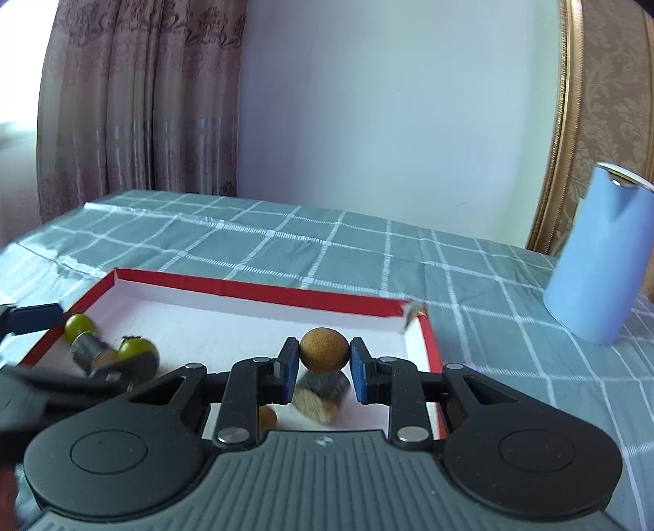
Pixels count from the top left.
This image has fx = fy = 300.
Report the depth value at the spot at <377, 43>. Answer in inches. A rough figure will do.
Roughly 33 inches
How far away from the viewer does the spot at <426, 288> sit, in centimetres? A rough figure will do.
Roughly 37 centimetres
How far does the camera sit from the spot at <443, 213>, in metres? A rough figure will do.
Roughly 0.99 metres
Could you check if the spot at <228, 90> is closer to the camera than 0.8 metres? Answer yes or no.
No
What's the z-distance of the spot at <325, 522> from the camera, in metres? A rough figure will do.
Roughly 0.04 metres
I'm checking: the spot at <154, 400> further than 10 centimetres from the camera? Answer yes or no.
No
